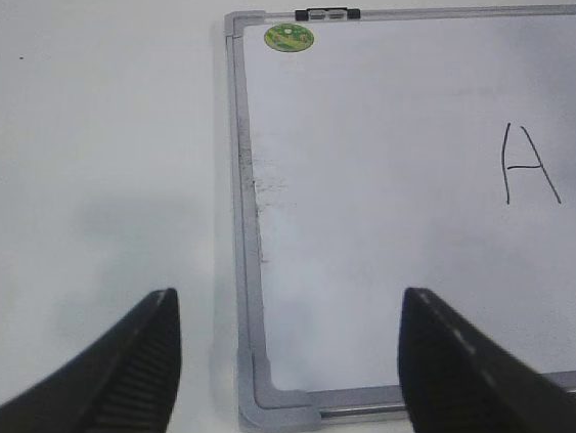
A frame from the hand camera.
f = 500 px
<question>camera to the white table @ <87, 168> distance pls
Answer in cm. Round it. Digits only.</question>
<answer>41</answer>
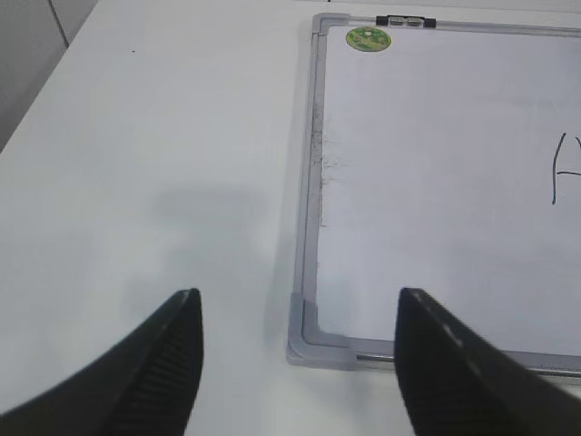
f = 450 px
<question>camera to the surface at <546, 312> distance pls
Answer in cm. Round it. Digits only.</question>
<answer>32</answer>
